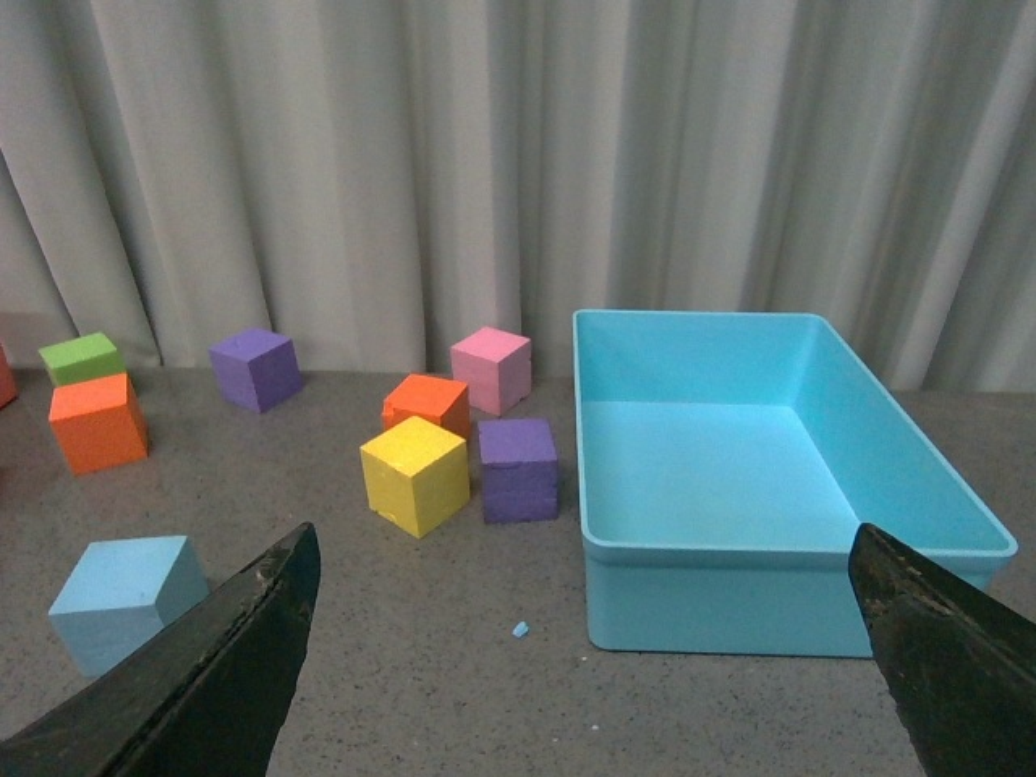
The width across the turquoise bin at [738, 437] works out to two hundred seventy-eight millimetres.
The distance between the lens and the turquoise bin at [738, 437] is six hundred eleven millimetres.
